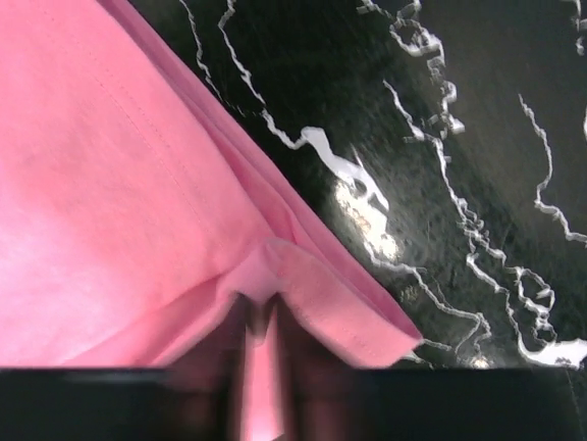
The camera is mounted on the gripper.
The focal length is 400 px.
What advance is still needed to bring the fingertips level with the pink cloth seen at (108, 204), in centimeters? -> Ignoring sideways offset, the pink cloth seen at (108, 204) is ahead of the fingertips along the gripper's pointing direction by 3.7 centimeters.
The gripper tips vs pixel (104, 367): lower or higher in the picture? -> In the picture, the gripper tips appear higher than pixel (104, 367).
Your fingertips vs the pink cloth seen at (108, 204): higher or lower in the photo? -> In the photo, the fingertips appear lower than the pink cloth seen at (108, 204).
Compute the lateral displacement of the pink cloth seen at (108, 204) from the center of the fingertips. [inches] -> Relative to the jaws, the side-to-side position of the pink cloth seen at (108, 204) is 2.4 inches left.
